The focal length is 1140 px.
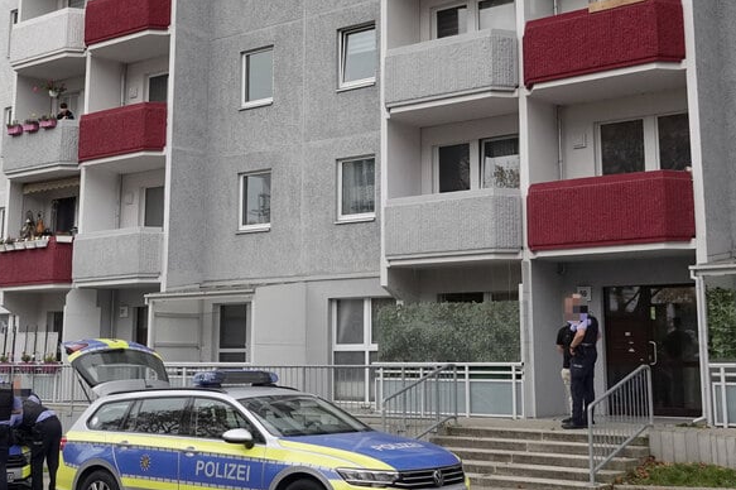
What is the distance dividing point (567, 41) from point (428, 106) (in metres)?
2.84

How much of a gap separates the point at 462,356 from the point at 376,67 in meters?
6.49

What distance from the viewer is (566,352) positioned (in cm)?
1714

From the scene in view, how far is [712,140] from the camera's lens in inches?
731

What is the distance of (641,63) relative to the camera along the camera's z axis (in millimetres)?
18608

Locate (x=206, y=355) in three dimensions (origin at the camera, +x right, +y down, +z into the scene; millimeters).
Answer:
(-3480, 2379, 24390)

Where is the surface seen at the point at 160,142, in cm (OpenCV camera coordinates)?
(-462, -229, 2503)

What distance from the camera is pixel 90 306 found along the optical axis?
26646mm

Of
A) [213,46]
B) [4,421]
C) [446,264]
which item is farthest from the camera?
[213,46]

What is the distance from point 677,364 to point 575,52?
18.0ft

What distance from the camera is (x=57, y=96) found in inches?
1141

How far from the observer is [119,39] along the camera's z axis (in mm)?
25733

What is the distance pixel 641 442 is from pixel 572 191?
183 inches

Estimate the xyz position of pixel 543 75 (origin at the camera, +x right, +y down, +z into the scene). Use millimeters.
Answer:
(3005, -2920, 19665)

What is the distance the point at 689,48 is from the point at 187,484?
11.1 meters

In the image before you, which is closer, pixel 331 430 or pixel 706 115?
pixel 331 430

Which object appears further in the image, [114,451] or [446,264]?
[446,264]

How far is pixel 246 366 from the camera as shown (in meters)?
20.1

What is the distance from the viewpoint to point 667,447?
15903 millimetres

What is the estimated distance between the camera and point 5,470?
14577 millimetres

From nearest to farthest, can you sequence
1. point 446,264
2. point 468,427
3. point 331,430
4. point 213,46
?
point 331,430, point 468,427, point 446,264, point 213,46

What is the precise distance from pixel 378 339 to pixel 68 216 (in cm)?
1152

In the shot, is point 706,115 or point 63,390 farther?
point 63,390
